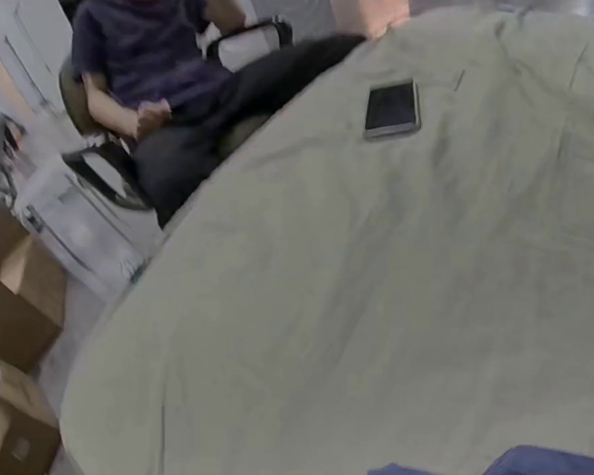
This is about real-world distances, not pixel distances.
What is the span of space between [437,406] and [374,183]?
0.26 metres

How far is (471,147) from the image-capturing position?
421 mm

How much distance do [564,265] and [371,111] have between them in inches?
14.15

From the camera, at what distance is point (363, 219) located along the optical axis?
0.40 m

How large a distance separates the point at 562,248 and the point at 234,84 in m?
0.78

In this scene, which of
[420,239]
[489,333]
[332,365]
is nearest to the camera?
[489,333]

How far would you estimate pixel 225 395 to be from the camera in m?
0.32

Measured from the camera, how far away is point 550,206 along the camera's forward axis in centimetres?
32.0

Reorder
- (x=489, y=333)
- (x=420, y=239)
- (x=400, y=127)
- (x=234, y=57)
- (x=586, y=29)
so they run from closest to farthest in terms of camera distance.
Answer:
1. (x=489, y=333)
2. (x=420, y=239)
3. (x=400, y=127)
4. (x=586, y=29)
5. (x=234, y=57)

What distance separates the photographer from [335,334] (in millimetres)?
314

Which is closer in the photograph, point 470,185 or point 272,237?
point 470,185

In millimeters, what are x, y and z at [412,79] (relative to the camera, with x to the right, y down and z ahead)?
(170, -269, 586)

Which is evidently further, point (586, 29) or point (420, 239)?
point (586, 29)

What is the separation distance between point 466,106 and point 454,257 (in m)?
0.28

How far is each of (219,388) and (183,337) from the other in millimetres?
81

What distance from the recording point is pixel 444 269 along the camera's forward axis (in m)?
0.32

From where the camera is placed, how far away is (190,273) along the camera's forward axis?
44.7cm

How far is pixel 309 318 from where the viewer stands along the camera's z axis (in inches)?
13.18

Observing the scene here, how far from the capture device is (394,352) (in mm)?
283

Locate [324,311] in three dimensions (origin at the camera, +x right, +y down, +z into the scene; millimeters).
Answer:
(23, 65, 333)

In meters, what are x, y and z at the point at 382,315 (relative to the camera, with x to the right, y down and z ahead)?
(0.071, 0.065, 0.310)

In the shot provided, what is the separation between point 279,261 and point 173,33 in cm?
75.5

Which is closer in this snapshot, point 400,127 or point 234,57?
point 400,127
